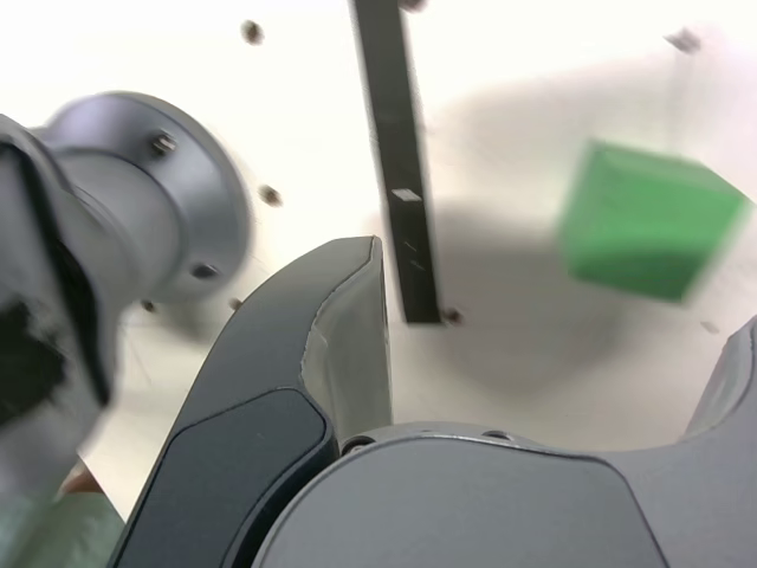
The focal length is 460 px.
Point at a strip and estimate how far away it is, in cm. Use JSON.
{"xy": [396, 154], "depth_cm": 19.1}
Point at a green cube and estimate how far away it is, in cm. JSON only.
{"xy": [644, 220], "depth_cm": 14.5}
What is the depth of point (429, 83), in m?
0.174
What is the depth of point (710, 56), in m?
0.152
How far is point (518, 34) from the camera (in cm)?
16.0
